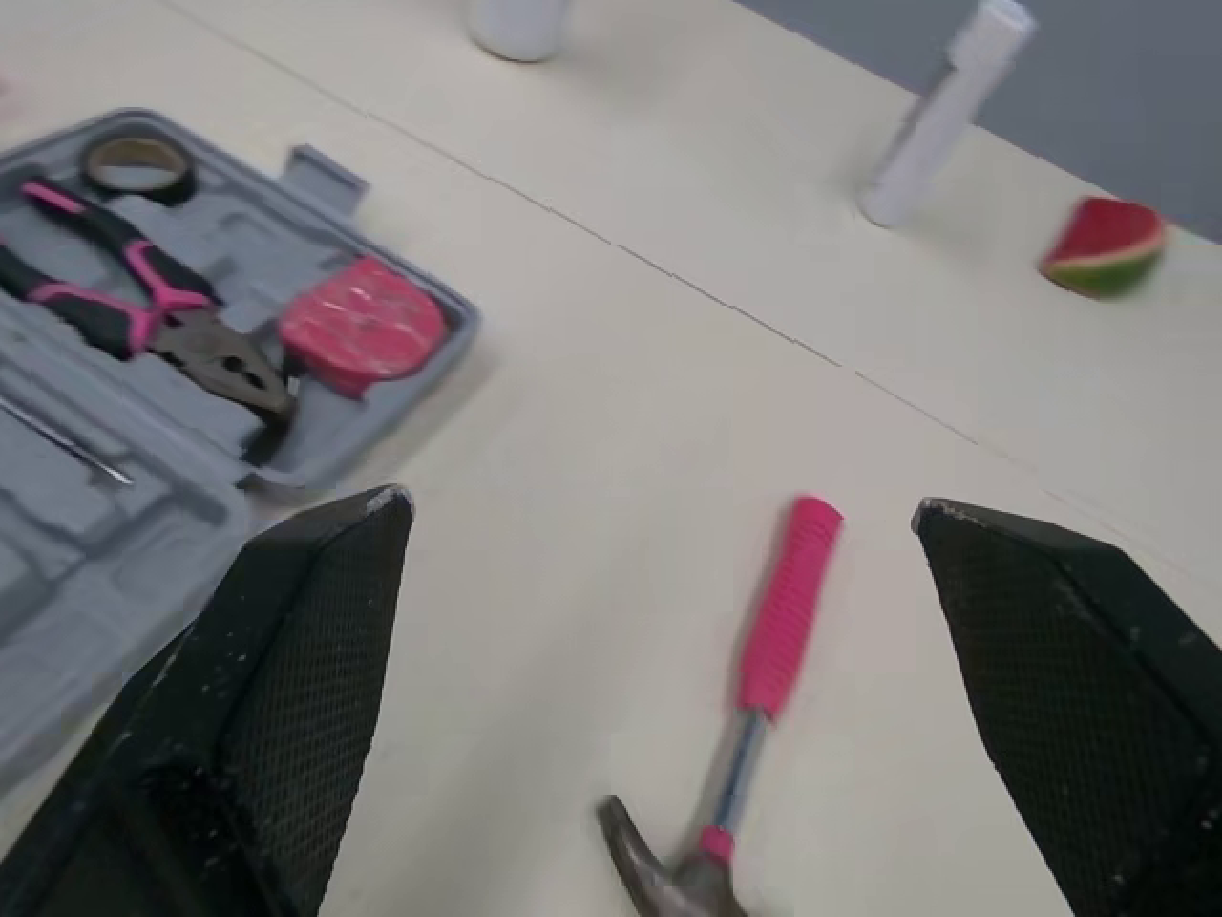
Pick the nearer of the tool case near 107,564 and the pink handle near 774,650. The tool case is nearer the lens.
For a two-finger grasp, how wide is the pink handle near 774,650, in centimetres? I'd estimate 2.0 centimetres.
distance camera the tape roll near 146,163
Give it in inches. 13.0 inches or so.
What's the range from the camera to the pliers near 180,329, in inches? The pliers near 180,329 sits about 11.0 inches away.
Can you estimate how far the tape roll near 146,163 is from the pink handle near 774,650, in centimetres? ~34.1 centimetres
